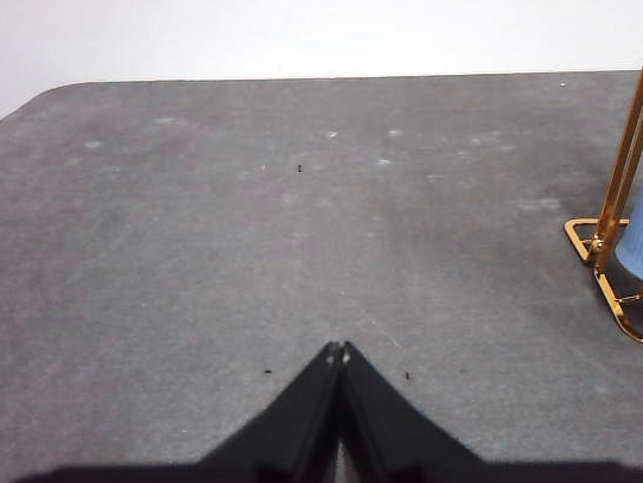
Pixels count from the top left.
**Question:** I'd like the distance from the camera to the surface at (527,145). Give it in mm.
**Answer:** 508

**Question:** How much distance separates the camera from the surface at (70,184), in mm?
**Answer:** 475

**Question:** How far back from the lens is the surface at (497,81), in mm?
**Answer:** 668

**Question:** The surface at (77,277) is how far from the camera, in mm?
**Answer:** 360

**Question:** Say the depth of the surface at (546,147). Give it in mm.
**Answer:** 501

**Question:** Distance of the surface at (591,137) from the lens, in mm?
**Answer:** 517

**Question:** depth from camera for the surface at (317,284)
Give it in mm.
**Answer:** 343

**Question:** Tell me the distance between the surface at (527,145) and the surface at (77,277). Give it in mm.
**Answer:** 401

